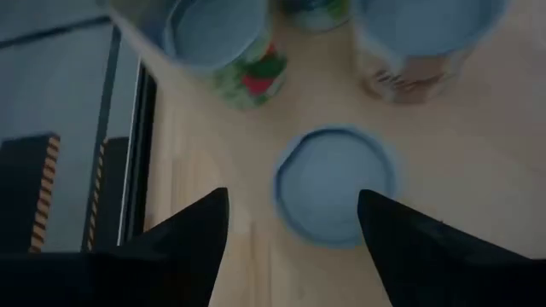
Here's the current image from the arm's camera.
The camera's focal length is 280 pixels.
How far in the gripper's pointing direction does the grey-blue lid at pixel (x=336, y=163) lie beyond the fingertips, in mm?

Roughly 42 mm.

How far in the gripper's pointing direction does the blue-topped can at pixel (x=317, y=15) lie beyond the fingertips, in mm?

Roughly 108 mm.

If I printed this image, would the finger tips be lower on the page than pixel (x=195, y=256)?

No.

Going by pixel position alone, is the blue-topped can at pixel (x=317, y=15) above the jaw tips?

Yes.

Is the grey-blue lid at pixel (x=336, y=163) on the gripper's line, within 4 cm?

Yes

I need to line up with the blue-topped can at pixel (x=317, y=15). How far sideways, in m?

Looks like 0.018 m to the right.

